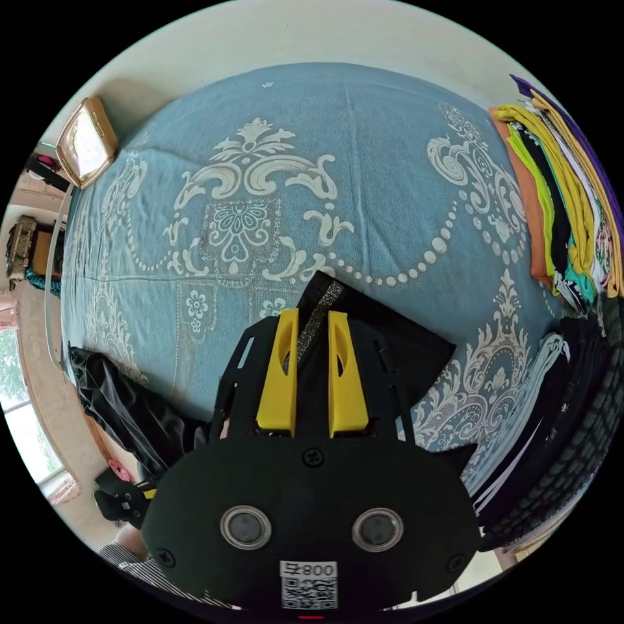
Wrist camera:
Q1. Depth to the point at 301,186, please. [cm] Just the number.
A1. 20.3

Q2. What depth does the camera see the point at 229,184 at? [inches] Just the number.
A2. 8.2

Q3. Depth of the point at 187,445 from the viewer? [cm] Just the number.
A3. 20.7

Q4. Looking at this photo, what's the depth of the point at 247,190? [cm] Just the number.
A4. 20.8

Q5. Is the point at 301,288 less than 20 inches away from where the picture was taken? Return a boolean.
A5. True

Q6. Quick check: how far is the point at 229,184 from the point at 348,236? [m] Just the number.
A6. 0.192

